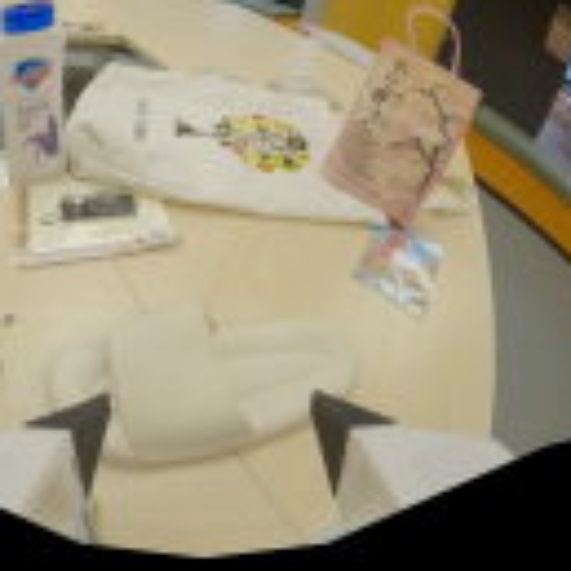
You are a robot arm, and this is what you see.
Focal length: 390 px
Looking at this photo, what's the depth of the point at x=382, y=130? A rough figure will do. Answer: approx. 47 cm
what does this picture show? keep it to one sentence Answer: a gripper's dark-tipped jaws are on either side of a cream slide sandal on a light wooden table, with a few other items behind it.
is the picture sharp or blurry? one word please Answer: blurry
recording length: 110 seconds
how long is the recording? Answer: 110 seconds
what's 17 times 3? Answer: it's 51
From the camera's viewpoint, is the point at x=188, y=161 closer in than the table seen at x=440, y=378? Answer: no
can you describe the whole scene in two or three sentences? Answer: a pale wooden table holds a cream slipper near the gripper, with a canvas bag printed with a colorful tree lying further back. around it are a white bottle with a blue cap, a flat packet with something dark on top, a pink bag with a branch design and a small colorful card. beyond the table there's a grey floor and some yellow and orange furniture or panels.
